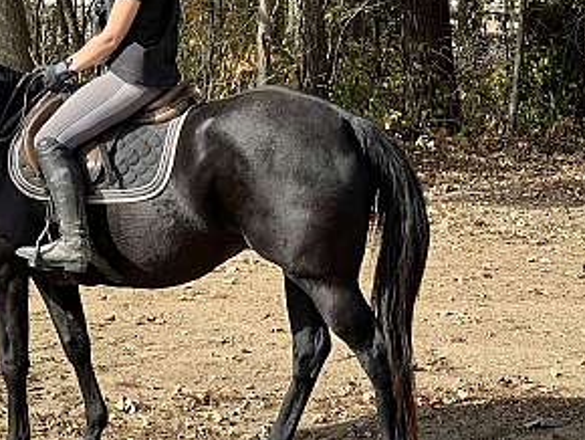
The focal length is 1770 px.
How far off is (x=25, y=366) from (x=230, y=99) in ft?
4.50

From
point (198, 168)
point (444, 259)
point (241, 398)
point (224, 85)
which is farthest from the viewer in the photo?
point (224, 85)

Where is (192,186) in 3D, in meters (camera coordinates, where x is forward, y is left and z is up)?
(6.55, 0.37, 0.12)

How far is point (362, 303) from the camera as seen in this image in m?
6.41

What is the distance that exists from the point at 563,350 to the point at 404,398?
2.88 m

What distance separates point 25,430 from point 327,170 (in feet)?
5.49

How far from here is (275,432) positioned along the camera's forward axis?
7.07m

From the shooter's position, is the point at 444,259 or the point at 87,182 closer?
the point at 87,182

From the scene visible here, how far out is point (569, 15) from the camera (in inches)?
684

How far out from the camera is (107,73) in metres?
6.64

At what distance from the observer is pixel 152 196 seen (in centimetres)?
661

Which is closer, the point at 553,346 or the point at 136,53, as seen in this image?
the point at 136,53

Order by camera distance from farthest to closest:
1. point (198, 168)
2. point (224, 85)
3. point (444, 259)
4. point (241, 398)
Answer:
point (224, 85)
point (444, 259)
point (241, 398)
point (198, 168)

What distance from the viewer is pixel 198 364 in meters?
8.93

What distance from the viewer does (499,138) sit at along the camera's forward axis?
56.2 ft

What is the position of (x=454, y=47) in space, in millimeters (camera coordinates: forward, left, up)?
(17510, -1596, 1700)

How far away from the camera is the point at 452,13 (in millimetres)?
17935

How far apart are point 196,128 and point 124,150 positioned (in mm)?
299

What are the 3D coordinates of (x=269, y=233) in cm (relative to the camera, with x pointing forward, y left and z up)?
(645, 8, -5)

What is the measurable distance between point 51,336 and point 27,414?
244 cm

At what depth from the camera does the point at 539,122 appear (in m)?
17.3

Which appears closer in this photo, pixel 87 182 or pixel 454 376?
pixel 87 182

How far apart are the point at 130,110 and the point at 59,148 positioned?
302 mm
